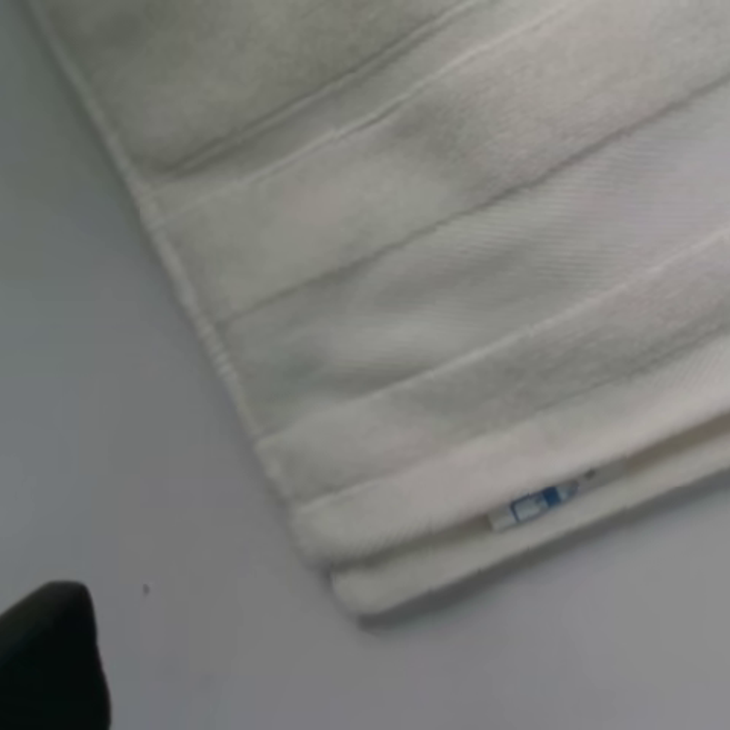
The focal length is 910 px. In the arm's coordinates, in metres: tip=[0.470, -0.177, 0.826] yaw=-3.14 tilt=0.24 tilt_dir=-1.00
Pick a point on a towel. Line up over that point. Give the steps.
Towel: pixel (555, 274)
Going straight down, the gripper lands at: (503, 422)
Error right in the image ≈ 0.012 m
Error up in the image ≈ 0.035 m
Image right, in the arm's axes = (cos(yaw), sin(yaw)) = (cos(-3.14), sin(-3.14)) = (-1.000, -0.002)
Image up, in the arm's axes = (-sin(yaw), cos(yaw)) = (0.002, -1.000)
Move = error right · image right + error up · image up = 0.012 · (-1.000, -0.002) + 0.035 · (0.002, -1.000) = (-0.012, -0.035) m
Goal = tip + move = (0.470, -0.177) + (-0.012, -0.035) = (0.458, -0.212) m
Length of the move = √((-0.012)² + (-0.035)²) = 0.037 m
Lined up before moving (within 0.02 m)? 0.037 ≥ 0.02, so no
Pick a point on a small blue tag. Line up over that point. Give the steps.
Small blue tag: pixel (539, 501)
Going straight down, the gripper lands at: (503, 422)
Error right in the image ≈ 0.009 m
Error up in the image ≈ -0.018 m
Image right, in the arm's axes = (cos(yaw), sin(yaw)) = (cos(-3.14), sin(-3.14)) = (-1.000, -0.002)
Image up, in the arm's axes = (-sin(yaw), cos(yaw)) = (0.002, -1.000)
Move = error right · image right + error up · image up = 0.009 · (-1.000, -0.002) + (-0.018) · (0.002, -1.000) = (-0.009, 0.018) m
Goal = tip + move = (0.470, -0.177) + (-0.009, 0.018) = (0.461, -0.159) m
Length of the move = √((-0.009)² + 0.018²) = 0.02012 m
Lined up before moving (within 0.02 m)? 0.02012 ≥ 0.02, so no
